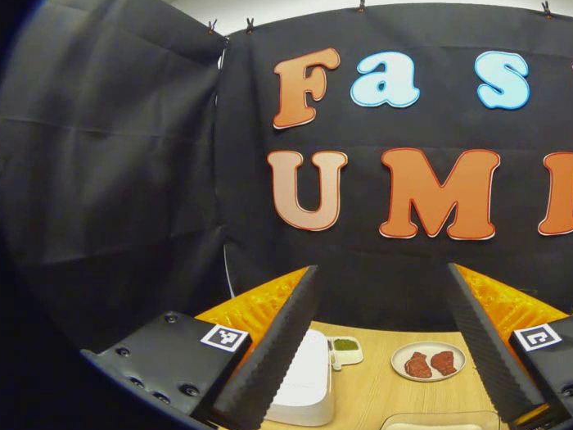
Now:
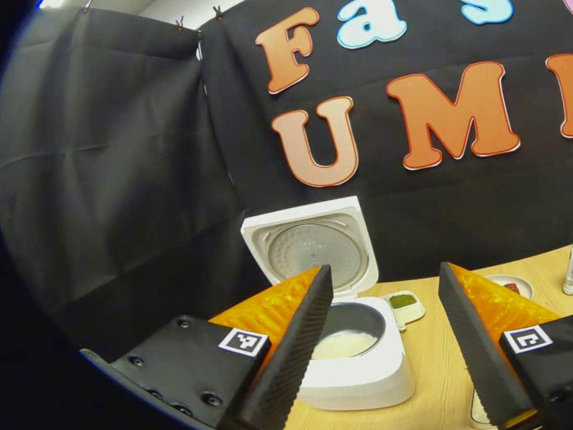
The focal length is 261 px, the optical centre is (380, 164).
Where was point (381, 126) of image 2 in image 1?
[367, 189]
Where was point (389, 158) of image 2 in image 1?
[367, 220]
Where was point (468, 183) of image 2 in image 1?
[435, 259]
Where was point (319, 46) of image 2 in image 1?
[331, 93]
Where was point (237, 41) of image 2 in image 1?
[258, 63]
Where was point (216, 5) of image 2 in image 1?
[250, 17]
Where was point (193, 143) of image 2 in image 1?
[190, 154]
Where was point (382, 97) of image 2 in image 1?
[376, 163]
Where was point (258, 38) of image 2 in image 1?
[277, 67]
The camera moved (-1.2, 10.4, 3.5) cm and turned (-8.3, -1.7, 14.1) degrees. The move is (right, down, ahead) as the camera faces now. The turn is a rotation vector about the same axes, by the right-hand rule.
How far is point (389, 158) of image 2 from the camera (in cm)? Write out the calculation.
Same point in image 1: (367, 220)
Lens distortion: too large to triangulate
Estimated depth ≈ 79.4 cm
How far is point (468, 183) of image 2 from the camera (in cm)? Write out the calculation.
Same point in image 1: (435, 259)
Lens distortion: too large to triangulate
Estimated depth ≈ 74.6 cm
